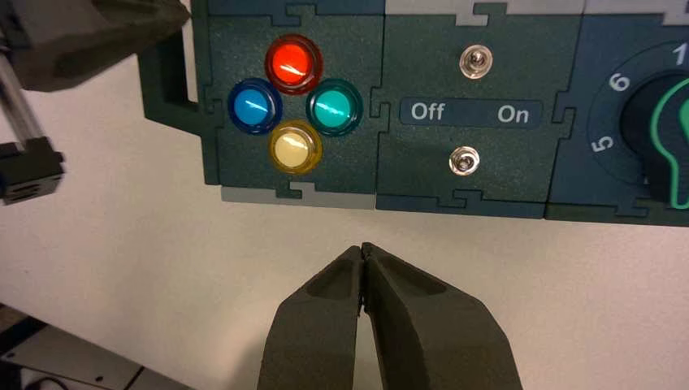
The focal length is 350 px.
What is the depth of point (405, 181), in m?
0.206
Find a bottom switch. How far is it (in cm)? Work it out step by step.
Position in the image: (463, 161)
Edges: (448, 161), (479, 161)
Span in pixels = 479 - 448 = 31 px
Actual span: about 1.7 cm
Distance = focal length * actual span / span in pixels = 350 * 1.7 / 31 = 19.2 cm
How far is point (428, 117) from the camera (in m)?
0.195
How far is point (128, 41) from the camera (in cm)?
16.9
